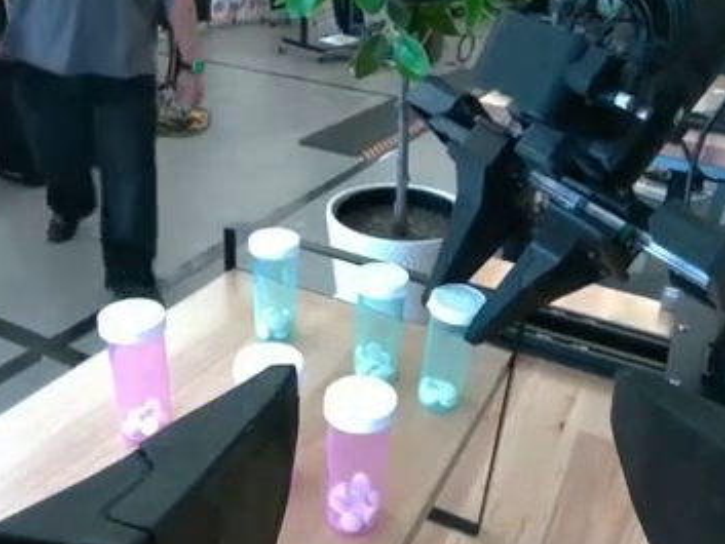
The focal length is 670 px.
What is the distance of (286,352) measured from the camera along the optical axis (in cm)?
26.8

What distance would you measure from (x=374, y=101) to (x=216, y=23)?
8.273 ft

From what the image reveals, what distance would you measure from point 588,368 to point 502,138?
14.28 inches

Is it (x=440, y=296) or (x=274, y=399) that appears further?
(x=440, y=296)

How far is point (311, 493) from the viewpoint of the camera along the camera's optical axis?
28.0 cm

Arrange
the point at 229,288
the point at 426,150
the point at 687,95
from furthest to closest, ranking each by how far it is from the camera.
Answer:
1. the point at 426,150
2. the point at 229,288
3. the point at 687,95

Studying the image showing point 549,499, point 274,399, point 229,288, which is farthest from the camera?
point 549,499

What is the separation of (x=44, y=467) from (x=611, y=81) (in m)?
0.287

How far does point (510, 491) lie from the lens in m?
0.482

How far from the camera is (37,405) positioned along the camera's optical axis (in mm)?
323

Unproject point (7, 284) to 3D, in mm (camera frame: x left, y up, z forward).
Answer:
(1246, -44, 2425)

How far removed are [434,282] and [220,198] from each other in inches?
115.91

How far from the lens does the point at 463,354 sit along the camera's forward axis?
0.320 m

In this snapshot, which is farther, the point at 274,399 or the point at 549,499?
the point at 549,499

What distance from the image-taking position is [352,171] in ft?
11.606

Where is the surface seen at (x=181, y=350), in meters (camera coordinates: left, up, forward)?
(0.097, -0.043, 0.368)

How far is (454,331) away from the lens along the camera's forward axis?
0.310m

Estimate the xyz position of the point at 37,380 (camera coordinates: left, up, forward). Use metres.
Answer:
(0.919, -0.311, 1.948)

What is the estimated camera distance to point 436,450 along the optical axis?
1.002 feet

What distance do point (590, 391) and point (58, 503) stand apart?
58.6 centimetres

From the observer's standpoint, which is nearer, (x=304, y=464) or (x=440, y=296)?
(x=304, y=464)

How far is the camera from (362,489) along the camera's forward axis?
254 mm
